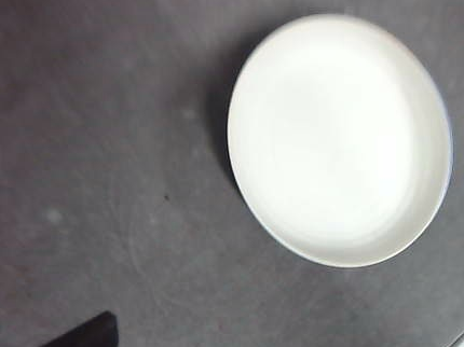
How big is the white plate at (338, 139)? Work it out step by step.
Actual span ≈ 20.4 cm
Opposite edges: (251, 54), (426, 228)
Apparent span = √((426 - 251)² + (228 - 54)²) = 247 px
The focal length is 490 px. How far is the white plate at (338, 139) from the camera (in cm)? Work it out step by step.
Depth = focal length · actual span / apparent span = 490 · 20.4 / 247 = 40.5 cm
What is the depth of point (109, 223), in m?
0.372
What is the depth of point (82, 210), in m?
0.367
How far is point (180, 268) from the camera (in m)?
0.384
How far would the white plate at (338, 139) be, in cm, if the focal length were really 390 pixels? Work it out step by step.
Depth = focal length · actual span / apparent span = 390 · 20.4 / 247 = 32.2 cm
